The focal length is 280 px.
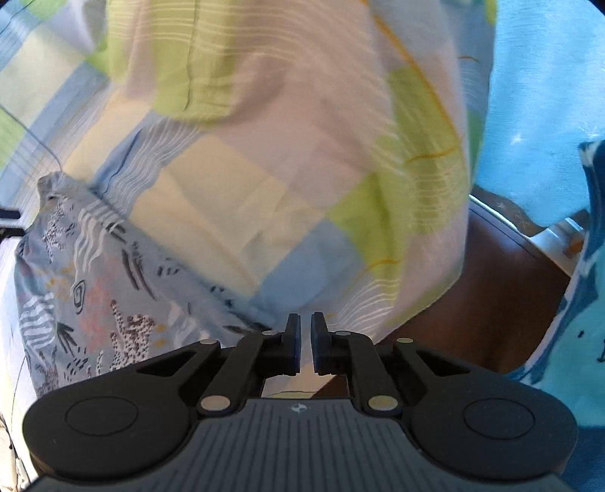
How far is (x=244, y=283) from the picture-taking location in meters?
0.19

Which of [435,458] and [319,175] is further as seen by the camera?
[319,175]

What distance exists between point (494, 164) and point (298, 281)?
1.379 feet

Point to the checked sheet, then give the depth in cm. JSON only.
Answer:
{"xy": [264, 132], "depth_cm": 21.4}

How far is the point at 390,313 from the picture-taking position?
0.26m

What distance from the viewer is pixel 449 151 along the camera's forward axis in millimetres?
167

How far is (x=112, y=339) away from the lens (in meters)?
0.19

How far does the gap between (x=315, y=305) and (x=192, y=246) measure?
10.1 centimetres

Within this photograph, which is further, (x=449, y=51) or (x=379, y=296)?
(x=379, y=296)

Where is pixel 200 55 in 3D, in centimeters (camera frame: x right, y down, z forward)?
(-8.5, -17.2, 19.2)

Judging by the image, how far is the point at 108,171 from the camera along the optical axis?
0.26m

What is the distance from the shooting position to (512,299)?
44.3 centimetres

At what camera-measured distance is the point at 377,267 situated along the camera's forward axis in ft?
0.72

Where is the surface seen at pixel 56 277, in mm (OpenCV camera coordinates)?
(-275, 28, 236)

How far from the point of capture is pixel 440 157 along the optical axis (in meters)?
0.17

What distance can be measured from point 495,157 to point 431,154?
31.9cm

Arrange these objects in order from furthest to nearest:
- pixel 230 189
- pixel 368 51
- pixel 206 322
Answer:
pixel 230 189, pixel 206 322, pixel 368 51

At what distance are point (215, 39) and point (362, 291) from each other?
0.770 ft
